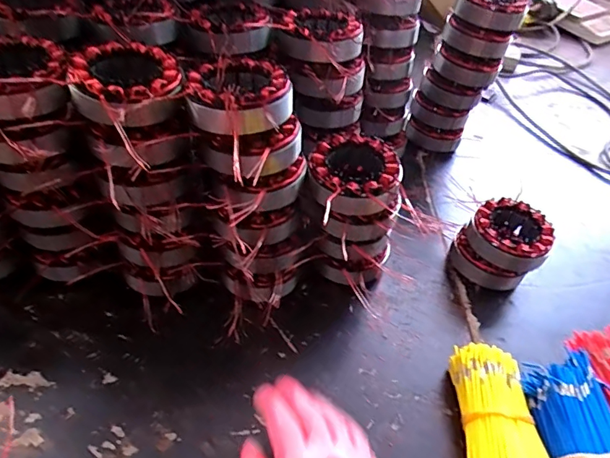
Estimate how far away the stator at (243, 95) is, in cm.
39.1
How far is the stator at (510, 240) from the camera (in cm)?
53.2
